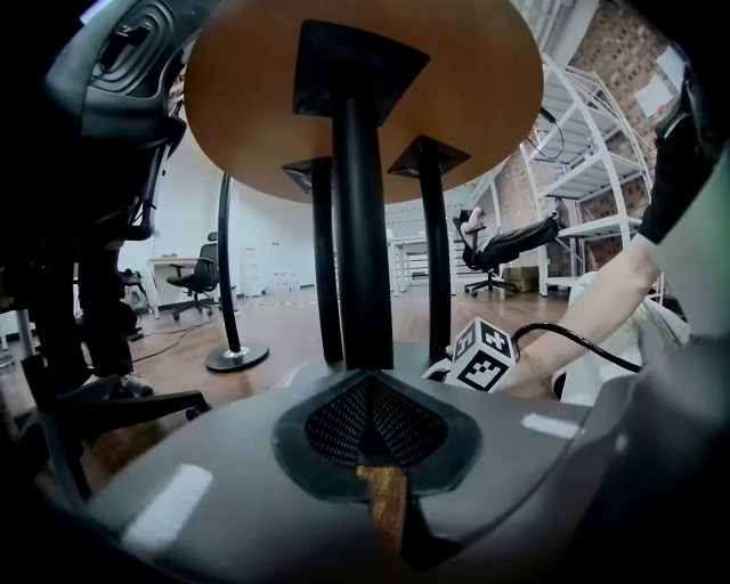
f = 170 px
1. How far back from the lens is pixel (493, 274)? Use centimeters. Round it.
188
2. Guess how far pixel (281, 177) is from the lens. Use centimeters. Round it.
55
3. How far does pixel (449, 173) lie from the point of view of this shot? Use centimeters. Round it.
59
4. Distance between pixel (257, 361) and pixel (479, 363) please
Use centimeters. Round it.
77
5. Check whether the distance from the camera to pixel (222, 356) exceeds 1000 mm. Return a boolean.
False
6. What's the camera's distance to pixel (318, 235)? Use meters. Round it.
0.59
